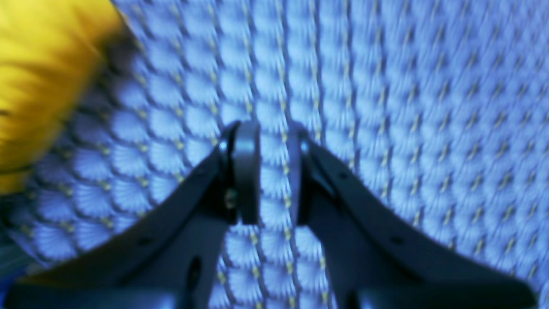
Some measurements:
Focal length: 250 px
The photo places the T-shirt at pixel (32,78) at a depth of 14.2cm.
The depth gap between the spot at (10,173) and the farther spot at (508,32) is 6.2cm.
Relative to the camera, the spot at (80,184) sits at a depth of 18.0cm.
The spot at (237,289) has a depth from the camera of 19.1cm.
